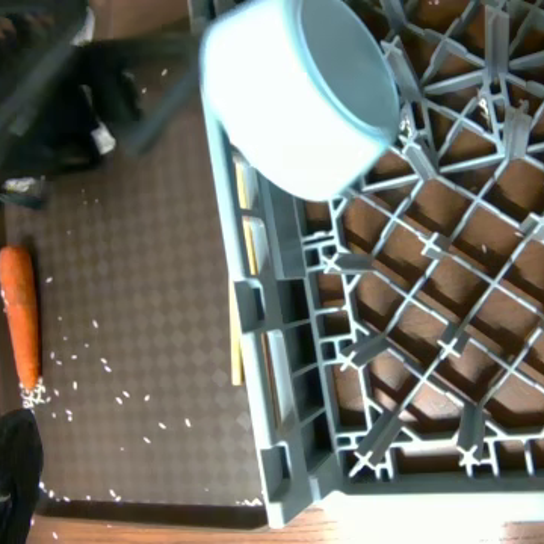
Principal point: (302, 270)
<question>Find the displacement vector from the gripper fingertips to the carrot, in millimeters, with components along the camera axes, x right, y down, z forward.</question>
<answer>[-262, -30, 352]</answer>
